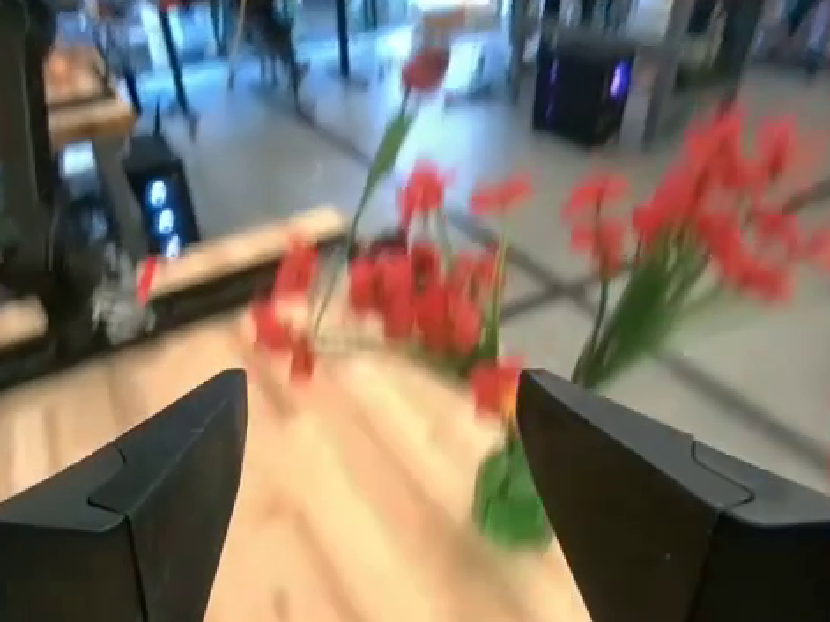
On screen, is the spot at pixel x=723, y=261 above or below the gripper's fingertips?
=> Above.
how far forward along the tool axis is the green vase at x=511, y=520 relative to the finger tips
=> 23.6 cm.
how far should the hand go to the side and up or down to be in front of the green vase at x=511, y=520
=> Right: 11.3 cm and down: 24.0 cm.
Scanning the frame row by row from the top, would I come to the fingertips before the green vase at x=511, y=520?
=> Yes.
